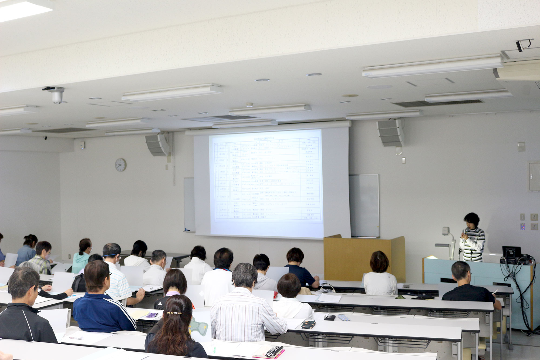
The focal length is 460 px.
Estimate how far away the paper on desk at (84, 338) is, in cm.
348.8
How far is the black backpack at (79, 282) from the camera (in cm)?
530.9
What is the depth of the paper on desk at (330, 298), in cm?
490.2
